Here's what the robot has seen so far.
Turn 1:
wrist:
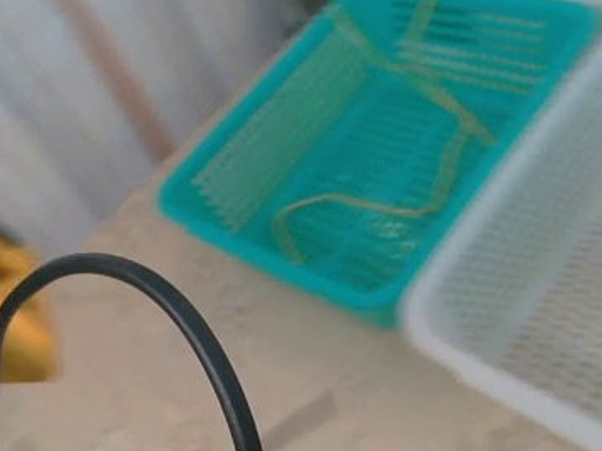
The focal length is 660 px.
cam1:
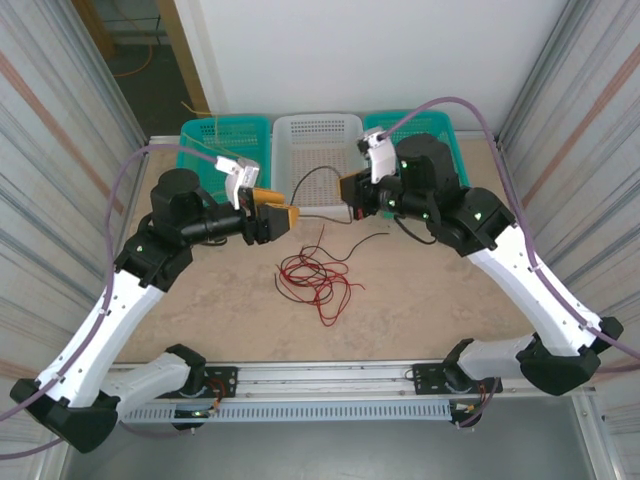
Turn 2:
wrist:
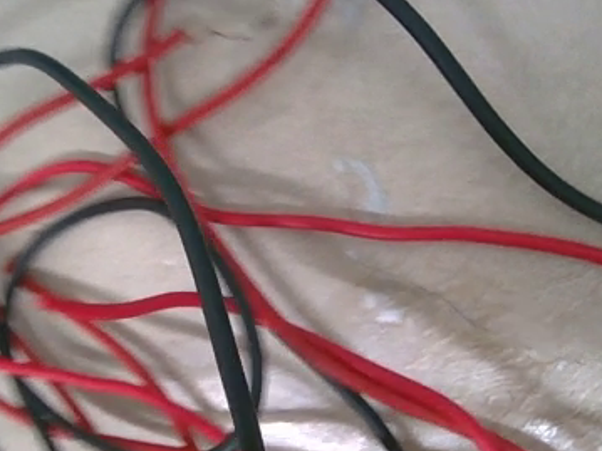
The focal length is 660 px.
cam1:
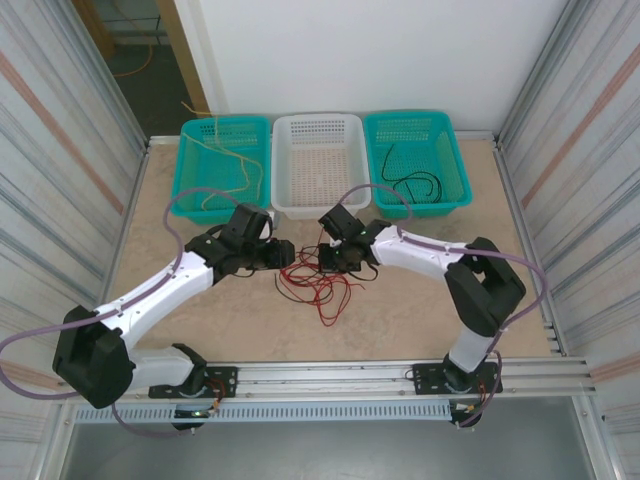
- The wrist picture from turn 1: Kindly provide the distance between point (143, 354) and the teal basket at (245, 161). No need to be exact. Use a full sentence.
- Measured point to point, point (143, 354) and the teal basket at (245, 161) are 21 centimetres apart.
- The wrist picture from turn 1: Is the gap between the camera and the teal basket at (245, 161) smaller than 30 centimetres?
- No.
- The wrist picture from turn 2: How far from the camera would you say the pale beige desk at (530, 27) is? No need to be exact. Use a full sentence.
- The z-distance from the camera to the pale beige desk at (530, 27) is 12 centimetres.
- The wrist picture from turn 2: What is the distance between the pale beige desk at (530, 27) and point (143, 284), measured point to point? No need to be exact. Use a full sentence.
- In the real scene, the pale beige desk at (530, 27) and point (143, 284) are separated by 10 centimetres, point to point.
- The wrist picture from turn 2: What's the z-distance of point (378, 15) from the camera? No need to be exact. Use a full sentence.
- Point (378, 15) is at a depth of 13 centimetres.
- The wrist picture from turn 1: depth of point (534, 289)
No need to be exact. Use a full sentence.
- The depth at point (534, 289) is 54 centimetres.
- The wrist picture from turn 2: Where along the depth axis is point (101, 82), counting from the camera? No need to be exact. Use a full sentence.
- Relative to the camera, point (101, 82) sits at a depth of 15 centimetres.
